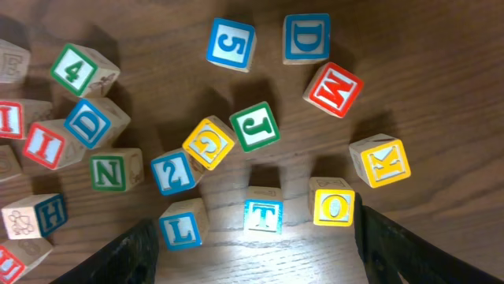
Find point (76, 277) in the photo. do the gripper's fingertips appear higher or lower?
Higher

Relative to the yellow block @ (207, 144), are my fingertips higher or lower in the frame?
Lower

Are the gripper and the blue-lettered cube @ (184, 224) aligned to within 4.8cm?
No

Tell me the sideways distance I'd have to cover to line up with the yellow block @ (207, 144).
3cm to the left

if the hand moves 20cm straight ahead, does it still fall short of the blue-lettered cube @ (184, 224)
No

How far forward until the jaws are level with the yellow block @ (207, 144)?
10cm

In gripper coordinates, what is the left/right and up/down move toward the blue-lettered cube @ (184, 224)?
5cm to the left / 8cm down

